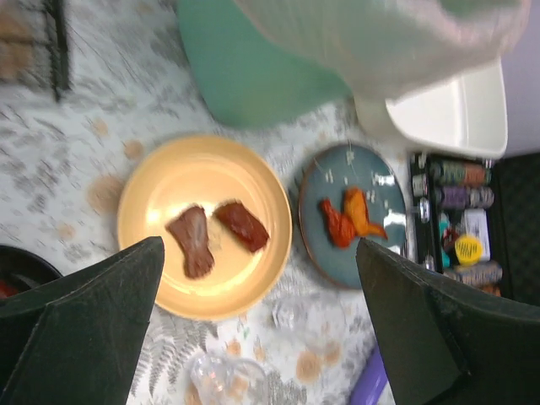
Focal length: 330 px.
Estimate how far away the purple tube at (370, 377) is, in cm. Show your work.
Physical size ≈ 3.4 cm
Edge pixels: (362, 374), (385, 385)
Size in pixels = √((385 − 362)² + (385 − 374)²) = 25 px
Distance from the camera = focal length × physical size / size in pixels = 330 × 3.4 / 25 = 44.9 cm
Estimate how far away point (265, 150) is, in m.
0.435
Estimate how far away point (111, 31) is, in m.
0.352
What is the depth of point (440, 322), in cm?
8.1
